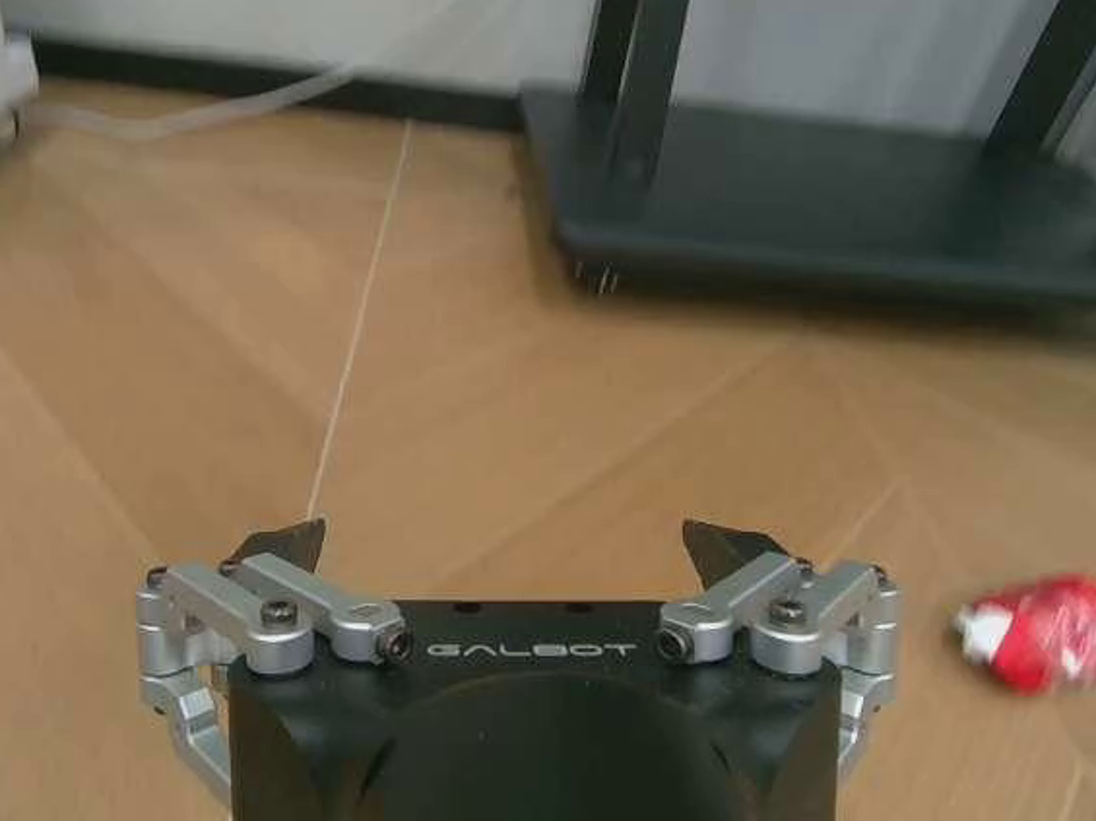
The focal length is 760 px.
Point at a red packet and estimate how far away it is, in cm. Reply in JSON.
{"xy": [1036, 627], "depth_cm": 40.2}
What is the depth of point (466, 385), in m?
0.572
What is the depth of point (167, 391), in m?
0.520
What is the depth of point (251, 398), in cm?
52.5
